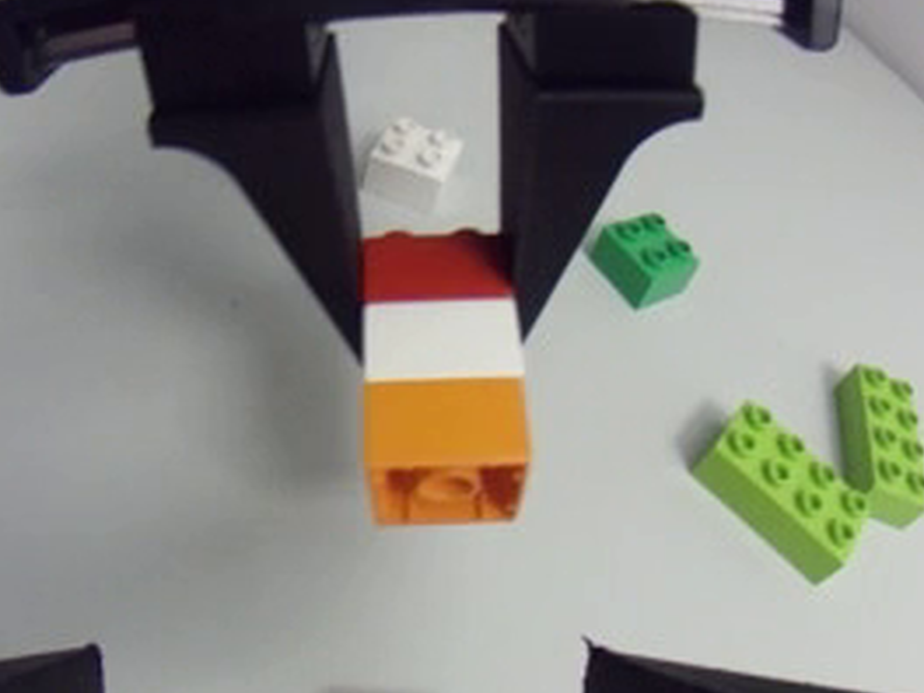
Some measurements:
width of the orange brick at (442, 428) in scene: 3.0 cm.
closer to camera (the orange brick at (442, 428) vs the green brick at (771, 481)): The orange brick.
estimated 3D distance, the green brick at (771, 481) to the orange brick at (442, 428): 15.5 cm.
